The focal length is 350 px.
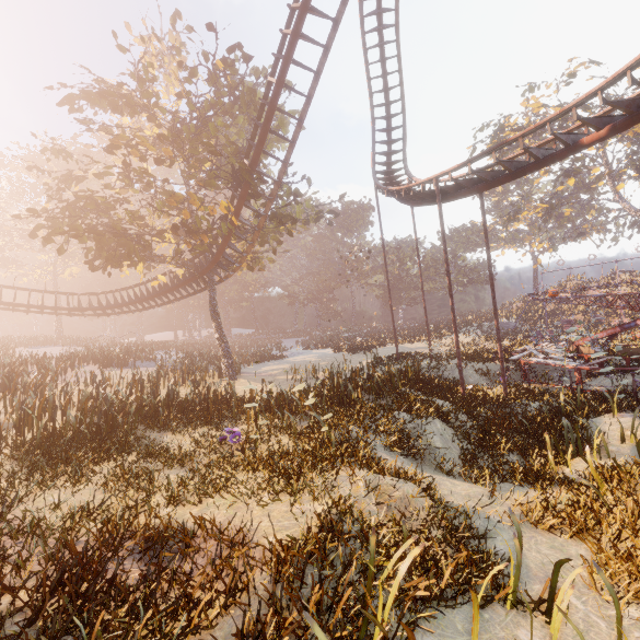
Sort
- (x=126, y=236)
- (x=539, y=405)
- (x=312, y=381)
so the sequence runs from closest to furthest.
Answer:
1. (x=539, y=405)
2. (x=126, y=236)
3. (x=312, y=381)

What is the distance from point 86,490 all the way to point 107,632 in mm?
4363

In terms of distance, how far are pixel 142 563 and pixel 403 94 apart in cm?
2812

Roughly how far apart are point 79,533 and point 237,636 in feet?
11.7

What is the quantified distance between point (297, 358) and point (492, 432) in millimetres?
23801

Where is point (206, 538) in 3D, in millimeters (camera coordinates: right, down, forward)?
(-1737, 3338, 5169)

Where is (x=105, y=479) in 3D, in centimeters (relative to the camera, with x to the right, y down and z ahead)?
(-441, 329, 694)

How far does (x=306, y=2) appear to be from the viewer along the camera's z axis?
13.6 metres

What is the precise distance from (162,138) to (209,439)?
14.1 m

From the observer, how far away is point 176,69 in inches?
816

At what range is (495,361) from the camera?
20.4 m

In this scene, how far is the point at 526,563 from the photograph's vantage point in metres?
5.68

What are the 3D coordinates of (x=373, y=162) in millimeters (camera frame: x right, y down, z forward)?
(3613, -10697, 24379)

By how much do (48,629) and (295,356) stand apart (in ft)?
108

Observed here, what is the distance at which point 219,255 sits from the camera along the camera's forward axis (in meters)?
19.7

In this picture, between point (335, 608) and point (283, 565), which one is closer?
point (335, 608)

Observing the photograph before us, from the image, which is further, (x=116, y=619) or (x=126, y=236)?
(x=126, y=236)

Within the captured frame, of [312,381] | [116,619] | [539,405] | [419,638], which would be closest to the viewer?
[116,619]

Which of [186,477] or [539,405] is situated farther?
[539,405]

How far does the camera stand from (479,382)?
19178mm

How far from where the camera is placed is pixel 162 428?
1142cm

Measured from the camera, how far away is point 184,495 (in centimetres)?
666

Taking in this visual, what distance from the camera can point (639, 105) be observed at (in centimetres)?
987
